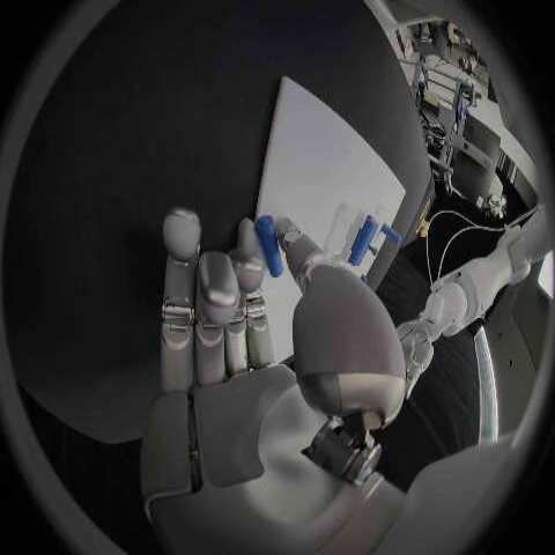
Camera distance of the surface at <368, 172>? 15.4cm
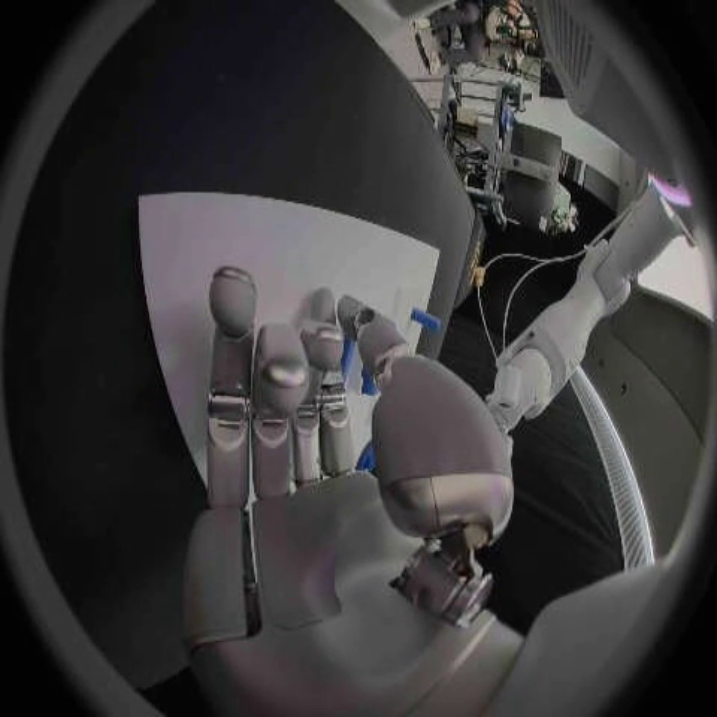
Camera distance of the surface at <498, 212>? 90.2cm
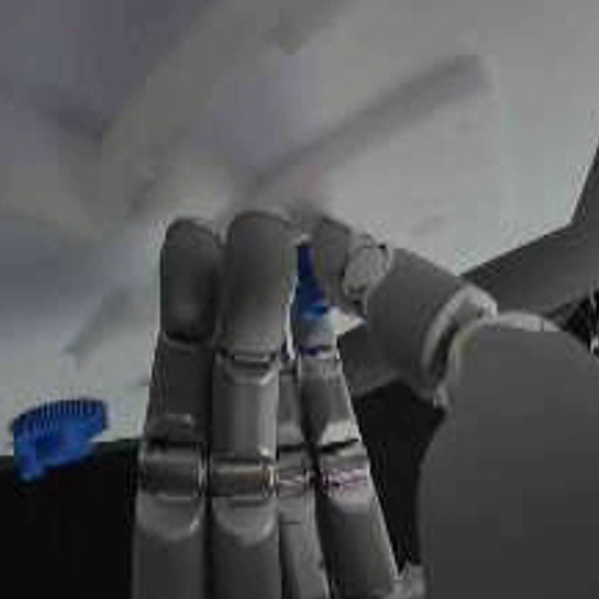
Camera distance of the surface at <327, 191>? 11.3cm
